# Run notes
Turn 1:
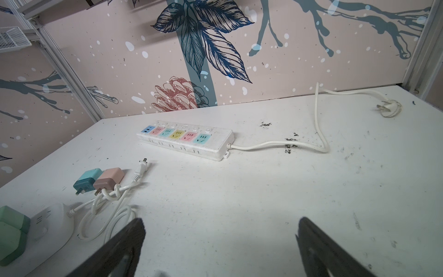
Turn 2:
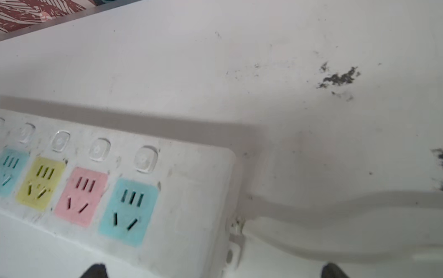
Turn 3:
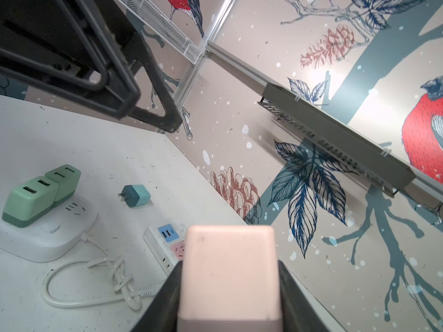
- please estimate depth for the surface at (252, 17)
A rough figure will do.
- approx. 73 cm
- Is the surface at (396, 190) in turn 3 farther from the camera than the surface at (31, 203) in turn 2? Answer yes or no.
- yes
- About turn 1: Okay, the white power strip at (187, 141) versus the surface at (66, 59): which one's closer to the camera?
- the white power strip at (187, 141)
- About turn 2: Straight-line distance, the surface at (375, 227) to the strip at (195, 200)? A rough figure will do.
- approx. 10 cm
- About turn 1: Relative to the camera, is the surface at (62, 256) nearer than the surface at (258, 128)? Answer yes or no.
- yes
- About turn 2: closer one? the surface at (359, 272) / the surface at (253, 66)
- the surface at (359, 272)
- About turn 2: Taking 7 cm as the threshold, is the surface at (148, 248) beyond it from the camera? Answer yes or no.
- yes
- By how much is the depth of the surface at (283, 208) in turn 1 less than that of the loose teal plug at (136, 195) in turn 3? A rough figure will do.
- 17 cm
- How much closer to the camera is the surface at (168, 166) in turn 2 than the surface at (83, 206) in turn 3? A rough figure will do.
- 12 cm
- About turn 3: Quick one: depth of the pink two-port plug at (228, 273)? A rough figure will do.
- approx. 8 cm
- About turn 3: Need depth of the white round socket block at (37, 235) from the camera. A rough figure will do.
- approx. 24 cm
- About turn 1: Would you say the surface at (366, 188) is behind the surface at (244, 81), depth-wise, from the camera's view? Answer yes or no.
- no
